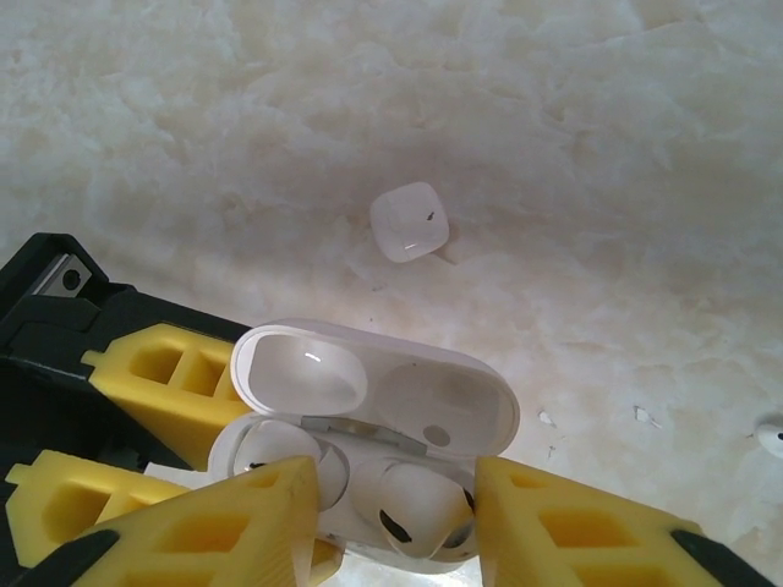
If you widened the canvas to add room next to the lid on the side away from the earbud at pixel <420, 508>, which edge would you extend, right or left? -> left
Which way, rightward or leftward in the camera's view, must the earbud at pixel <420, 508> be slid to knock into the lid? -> leftward
